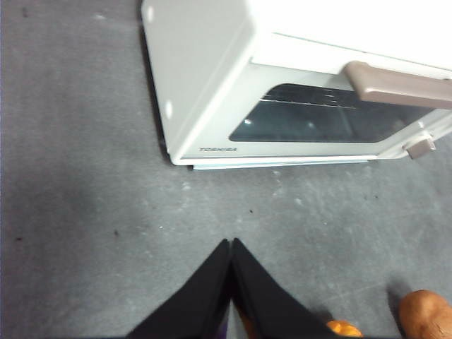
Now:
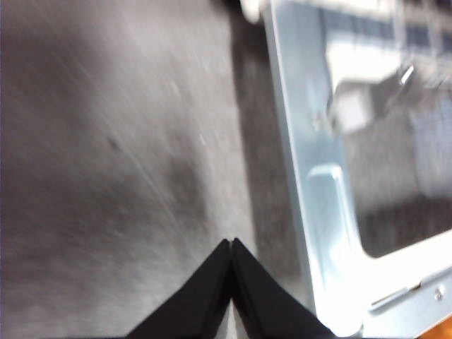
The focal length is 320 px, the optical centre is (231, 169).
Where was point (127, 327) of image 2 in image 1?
[123, 322]
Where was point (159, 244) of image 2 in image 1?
[139, 280]
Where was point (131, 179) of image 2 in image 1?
[125, 249]
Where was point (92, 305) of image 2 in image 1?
[106, 310]
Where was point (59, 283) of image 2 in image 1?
[91, 299]
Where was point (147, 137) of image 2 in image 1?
[133, 228]
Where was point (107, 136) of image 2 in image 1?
[114, 229]
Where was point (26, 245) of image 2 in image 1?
[77, 281]
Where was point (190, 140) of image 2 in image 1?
[155, 228]
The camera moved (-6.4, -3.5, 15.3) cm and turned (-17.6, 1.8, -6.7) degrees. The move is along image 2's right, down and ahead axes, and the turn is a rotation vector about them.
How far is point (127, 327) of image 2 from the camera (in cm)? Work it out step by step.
Same point in image 1: (123, 322)
Lens distortion: small
With the camera's turn undone = (123, 322) rotated by (17.6, -1.8, 6.7) degrees = (111, 202)
Disparity in y = 202 - 327 = -125 px
Pixels from centre = 202 - 169 = 33 px
Depth = (focal length · move down - pixels from centre · move ahead) / disparity = (320 · (-3.5) - 33 · 15.3) / (-125) = (-1120 - 504.9) / (-125) = -1624.9 / (-125) = 13.0 cm
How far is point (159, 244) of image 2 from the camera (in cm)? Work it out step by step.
Same point in image 1: (139, 280)
Lens distortion: small
With the camera's turn undone = (139, 280) rotated by (17.6, -1.8, 6.7) degrees = (127, 167)
Disparity in y = 167 - 244 = -77 px
Pixels from centre = 167 - 169 = -2 px
Depth = (focal length · move down - pixels from centre · move ahead) / disparity = (320 · (-3.5) - (-2) · 15.3) / (-77) = (-1120 - (-30.6)) / (-77) = -1089.4 / (-77) = 14.1 cm
